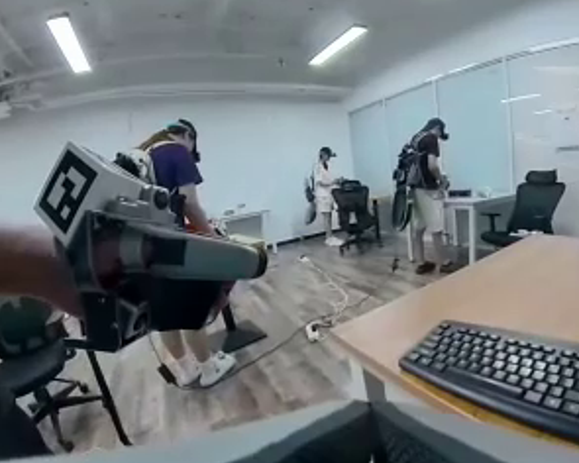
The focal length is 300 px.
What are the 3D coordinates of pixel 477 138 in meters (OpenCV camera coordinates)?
(2.289, -1.237, 3.142)

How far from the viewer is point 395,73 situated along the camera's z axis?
421.8 cm

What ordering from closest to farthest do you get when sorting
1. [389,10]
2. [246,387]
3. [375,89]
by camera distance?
[246,387] → [389,10] → [375,89]

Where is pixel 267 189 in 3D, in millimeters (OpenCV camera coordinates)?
(-366, -699, 5035)

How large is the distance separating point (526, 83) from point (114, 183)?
3.809 meters

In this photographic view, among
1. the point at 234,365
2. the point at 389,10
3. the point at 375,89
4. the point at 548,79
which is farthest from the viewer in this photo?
the point at 375,89

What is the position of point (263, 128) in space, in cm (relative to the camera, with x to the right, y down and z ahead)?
(-46.8, -172.6, 502.0)

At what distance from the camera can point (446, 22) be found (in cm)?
312.7

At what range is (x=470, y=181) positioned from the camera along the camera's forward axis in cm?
334.0

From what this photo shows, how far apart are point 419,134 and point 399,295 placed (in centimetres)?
155.7

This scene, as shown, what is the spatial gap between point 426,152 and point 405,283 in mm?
1316

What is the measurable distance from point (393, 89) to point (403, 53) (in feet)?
1.888

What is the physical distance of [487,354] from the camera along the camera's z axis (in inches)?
13.36

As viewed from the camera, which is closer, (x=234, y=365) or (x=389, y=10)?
(x=234, y=365)

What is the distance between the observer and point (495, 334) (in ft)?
1.207

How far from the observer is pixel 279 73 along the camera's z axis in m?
4.882

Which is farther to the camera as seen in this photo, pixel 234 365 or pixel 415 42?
pixel 415 42

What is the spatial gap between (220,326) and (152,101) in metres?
3.765

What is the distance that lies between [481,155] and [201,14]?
4.327 m

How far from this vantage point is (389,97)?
4.438 m

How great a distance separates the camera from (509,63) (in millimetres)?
2554

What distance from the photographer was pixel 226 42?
14.854 ft

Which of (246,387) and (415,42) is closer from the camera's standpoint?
(246,387)
